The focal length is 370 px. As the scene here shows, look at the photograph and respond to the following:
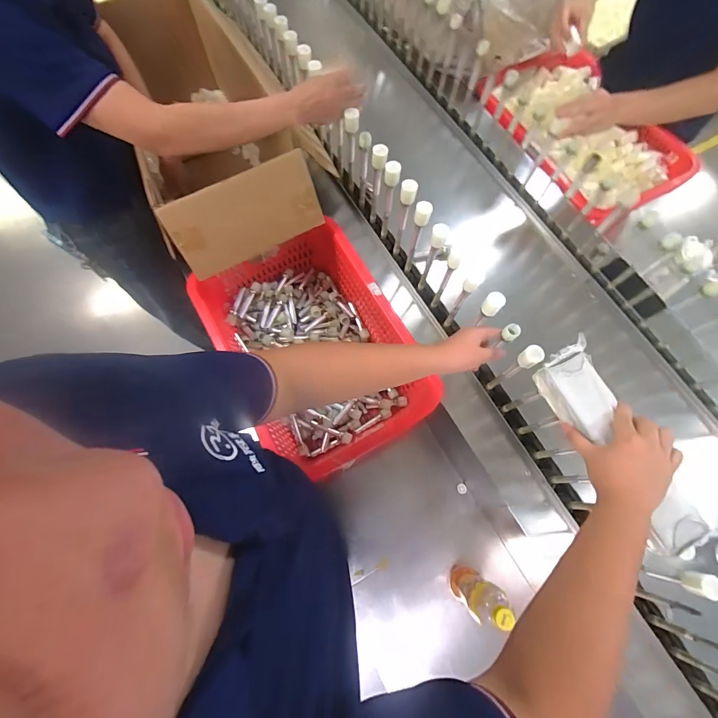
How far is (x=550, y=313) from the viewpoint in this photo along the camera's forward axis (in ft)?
2.99

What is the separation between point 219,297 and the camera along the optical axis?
0.83m

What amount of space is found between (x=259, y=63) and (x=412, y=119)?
40.2 centimetres

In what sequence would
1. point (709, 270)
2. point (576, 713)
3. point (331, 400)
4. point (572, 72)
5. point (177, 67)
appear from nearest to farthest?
point (576, 713) < point (331, 400) < point (709, 270) < point (177, 67) < point (572, 72)

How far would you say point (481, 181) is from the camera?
2.925ft

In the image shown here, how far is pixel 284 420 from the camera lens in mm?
809

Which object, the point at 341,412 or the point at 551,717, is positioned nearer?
the point at 551,717

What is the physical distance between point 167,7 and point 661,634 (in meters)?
1.54

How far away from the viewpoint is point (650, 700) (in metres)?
0.65

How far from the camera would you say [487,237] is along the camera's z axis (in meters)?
0.85

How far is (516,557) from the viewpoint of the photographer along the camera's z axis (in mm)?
783

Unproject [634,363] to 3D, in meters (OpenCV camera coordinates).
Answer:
(0.588, 0.010, 0.788)

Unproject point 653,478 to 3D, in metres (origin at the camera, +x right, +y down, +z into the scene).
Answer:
(0.337, 0.137, 0.422)

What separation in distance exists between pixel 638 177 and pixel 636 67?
0.27m

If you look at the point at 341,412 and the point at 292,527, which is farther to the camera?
the point at 341,412

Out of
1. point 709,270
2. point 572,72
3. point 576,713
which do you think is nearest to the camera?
point 576,713

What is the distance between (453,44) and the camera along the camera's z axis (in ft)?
2.82

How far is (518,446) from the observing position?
70.7 cm

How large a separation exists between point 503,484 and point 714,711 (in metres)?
0.41

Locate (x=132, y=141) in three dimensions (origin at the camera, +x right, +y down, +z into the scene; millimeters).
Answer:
(-362, -348, 590)

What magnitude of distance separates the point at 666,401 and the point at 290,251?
0.85 meters

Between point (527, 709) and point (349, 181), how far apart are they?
35.27 inches
